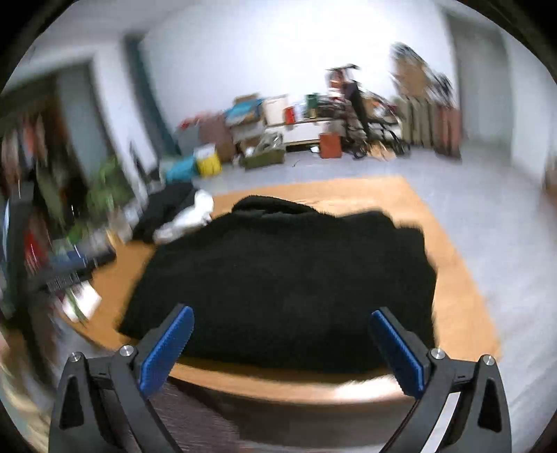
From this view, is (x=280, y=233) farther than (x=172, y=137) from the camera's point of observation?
No

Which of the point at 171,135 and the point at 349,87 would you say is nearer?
the point at 349,87

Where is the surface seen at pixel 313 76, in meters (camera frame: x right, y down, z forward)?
(0.405, -1.984, 1.984)

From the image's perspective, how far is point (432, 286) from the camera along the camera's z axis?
0.970 feet

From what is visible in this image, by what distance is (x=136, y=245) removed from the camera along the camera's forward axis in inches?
28.48

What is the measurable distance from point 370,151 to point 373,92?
95.8cm

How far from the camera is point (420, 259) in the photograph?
0.34 meters

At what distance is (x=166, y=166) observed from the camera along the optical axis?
8.220 ft

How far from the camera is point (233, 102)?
2274mm

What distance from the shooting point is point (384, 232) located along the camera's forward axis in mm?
417

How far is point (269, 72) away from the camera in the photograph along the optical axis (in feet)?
6.59

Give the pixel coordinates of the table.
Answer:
(453, 314)

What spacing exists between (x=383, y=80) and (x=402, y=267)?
9.335 ft

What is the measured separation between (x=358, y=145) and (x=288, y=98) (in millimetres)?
1051

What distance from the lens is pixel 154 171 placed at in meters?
2.46

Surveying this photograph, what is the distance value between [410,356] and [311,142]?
257.0 cm

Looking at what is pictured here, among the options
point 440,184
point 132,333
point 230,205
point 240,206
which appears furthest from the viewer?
point 440,184

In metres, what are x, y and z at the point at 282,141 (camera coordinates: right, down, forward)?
(0.041, -1.182, 2.336)
